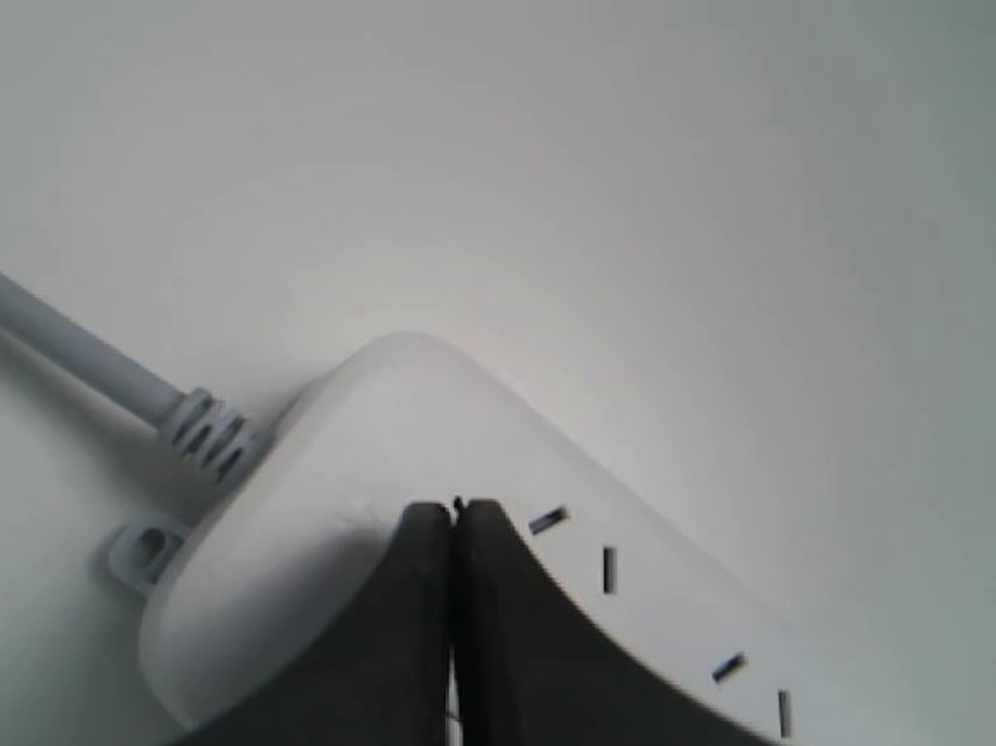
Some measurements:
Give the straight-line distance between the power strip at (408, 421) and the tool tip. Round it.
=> approx. 3 centimetres
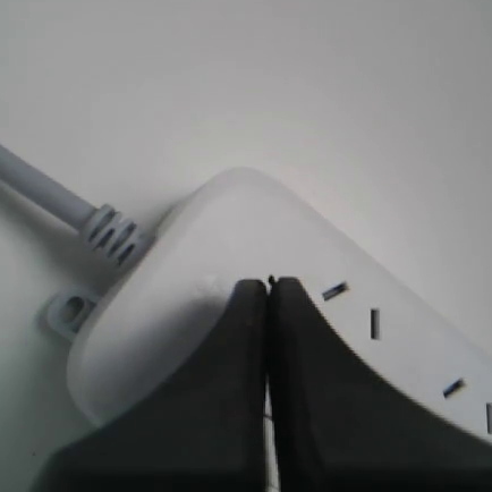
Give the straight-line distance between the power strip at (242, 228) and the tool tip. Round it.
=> approx. 3 centimetres
